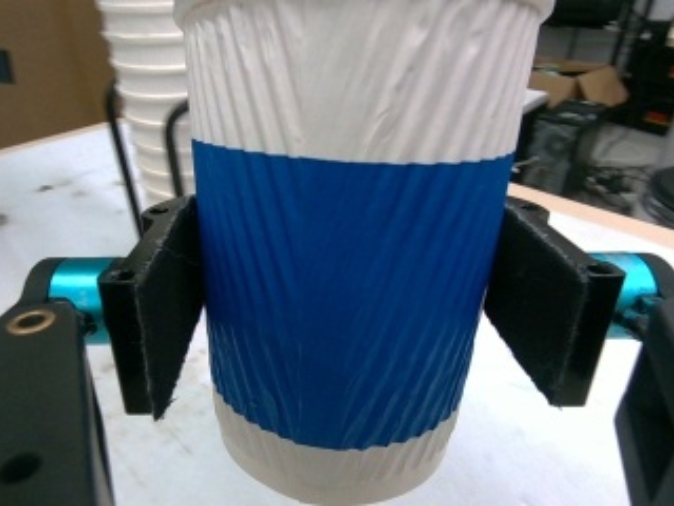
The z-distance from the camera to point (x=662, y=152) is 1520 millimetres.
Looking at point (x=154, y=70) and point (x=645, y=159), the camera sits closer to point (x=154, y=70).
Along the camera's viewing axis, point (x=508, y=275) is 96 millimetres out.
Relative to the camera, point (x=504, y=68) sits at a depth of 72 millimetres.
